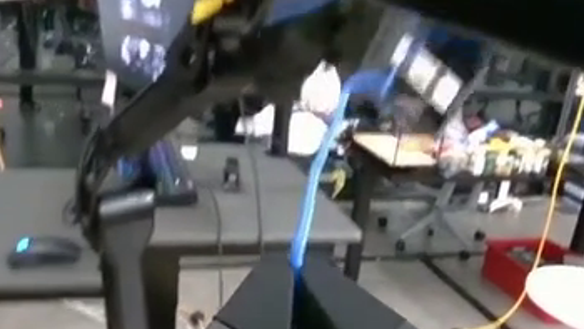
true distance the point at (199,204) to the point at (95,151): 52.0 cm
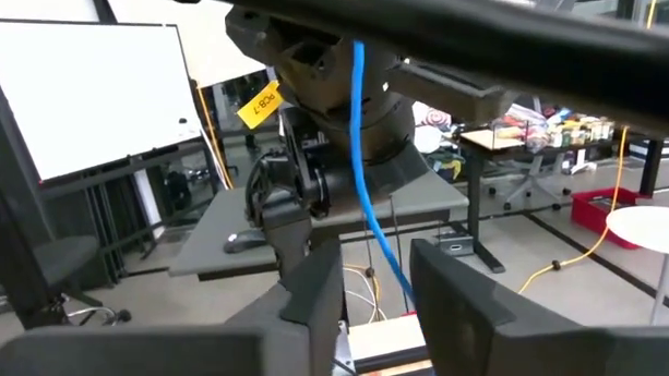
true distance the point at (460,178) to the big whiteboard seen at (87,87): 282.9 cm
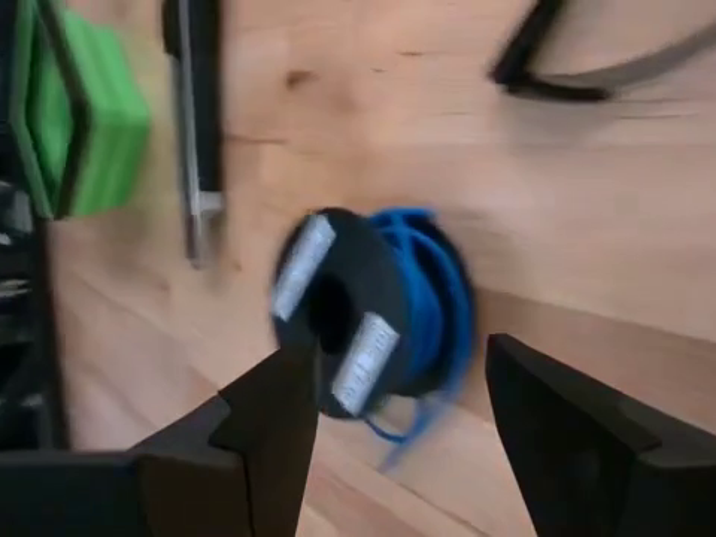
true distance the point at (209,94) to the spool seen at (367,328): 16.5 cm
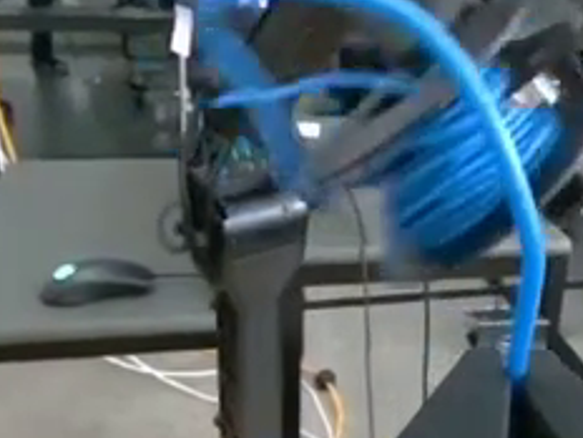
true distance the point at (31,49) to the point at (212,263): 329.8 cm
